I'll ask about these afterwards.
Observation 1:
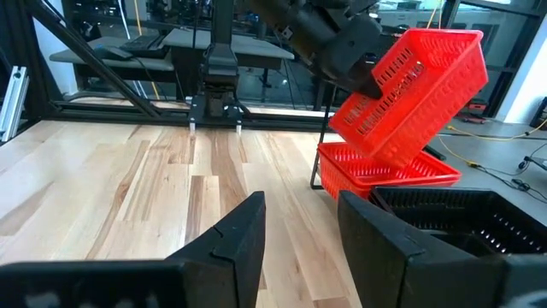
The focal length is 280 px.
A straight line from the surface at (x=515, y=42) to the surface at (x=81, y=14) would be 224.3 in long.
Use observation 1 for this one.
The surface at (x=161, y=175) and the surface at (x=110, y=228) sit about 5.1 in from each other.
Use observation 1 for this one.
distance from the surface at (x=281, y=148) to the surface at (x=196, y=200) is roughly 9.9 in
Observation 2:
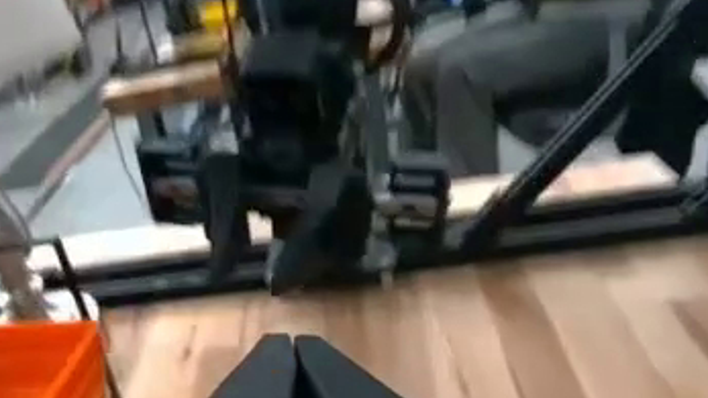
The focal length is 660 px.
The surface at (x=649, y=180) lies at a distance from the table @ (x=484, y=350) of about 11.7 in.
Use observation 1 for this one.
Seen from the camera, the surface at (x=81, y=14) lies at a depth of 119.0 in.
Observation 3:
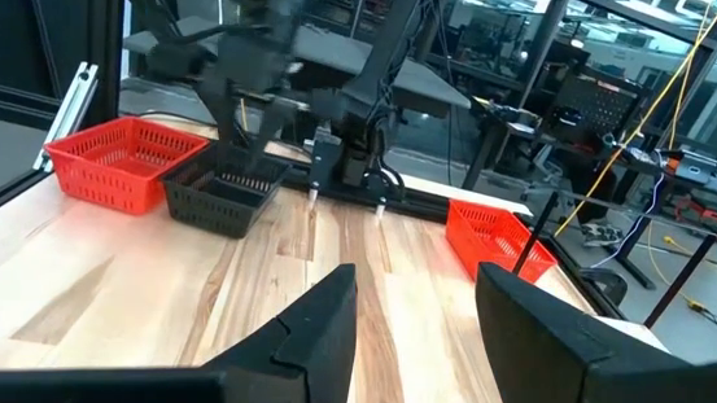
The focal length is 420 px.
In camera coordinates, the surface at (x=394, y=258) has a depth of 21.5 in.
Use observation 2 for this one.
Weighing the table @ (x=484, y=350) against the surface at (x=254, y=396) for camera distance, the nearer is the surface at (x=254, y=396).
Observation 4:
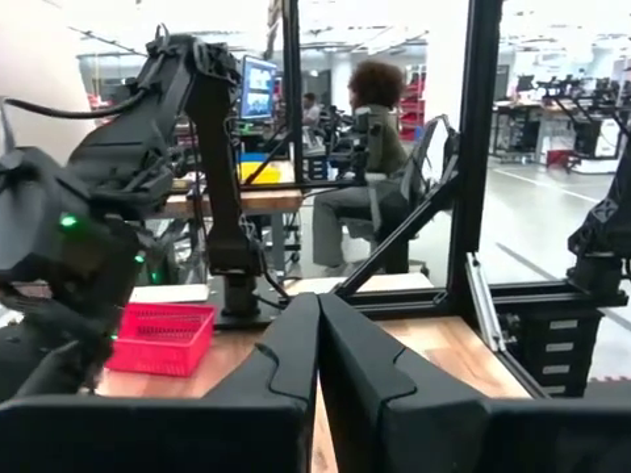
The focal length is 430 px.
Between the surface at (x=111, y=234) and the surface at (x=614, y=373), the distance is 94.6 in.
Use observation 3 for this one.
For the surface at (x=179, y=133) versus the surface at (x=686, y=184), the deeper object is the surface at (x=686, y=184).
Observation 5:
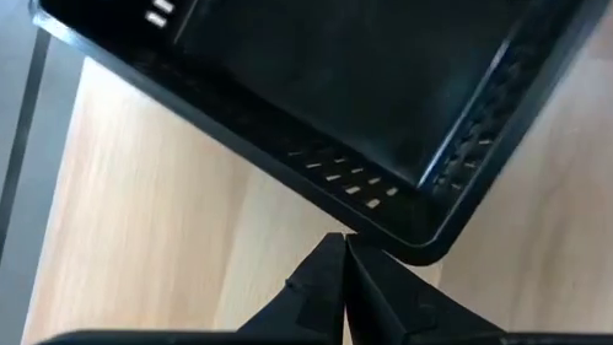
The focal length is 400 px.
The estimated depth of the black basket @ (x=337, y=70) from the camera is 7.3 in.
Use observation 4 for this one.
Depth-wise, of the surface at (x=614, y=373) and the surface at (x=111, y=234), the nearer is the surface at (x=111, y=234).
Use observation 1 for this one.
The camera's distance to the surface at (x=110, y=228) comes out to 13.0 in.
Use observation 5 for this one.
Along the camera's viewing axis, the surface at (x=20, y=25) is 58.4 in out.
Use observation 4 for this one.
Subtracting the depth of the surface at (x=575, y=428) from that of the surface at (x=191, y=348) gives 20.3 in.
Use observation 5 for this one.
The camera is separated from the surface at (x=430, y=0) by 7.0 in.
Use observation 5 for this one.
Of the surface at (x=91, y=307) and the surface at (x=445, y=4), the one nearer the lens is the surface at (x=445, y=4).
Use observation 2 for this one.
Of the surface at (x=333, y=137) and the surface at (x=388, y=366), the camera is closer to the surface at (x=333, y=137).
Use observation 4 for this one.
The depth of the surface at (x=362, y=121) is 73.4 in.
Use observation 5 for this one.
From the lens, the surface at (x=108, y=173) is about 8.5 in away.
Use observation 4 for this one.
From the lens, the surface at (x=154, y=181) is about 11.2 in away.
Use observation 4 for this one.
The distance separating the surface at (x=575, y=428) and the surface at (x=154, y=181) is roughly 11.2 in.
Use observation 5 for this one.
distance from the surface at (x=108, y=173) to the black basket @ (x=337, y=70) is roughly 5.3 in
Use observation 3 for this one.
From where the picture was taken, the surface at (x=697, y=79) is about 133.7 in away.
